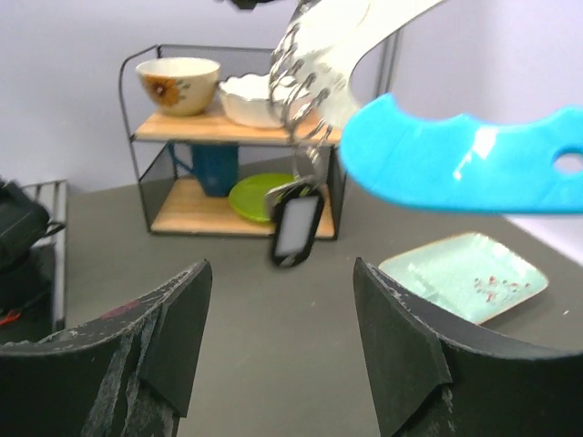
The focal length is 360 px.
- lateral correction for the bright blue curved tag seen at (465, 164): Right.
- the bright blue curved tag seen at (465, 164) z distance from camera: 4 inches.
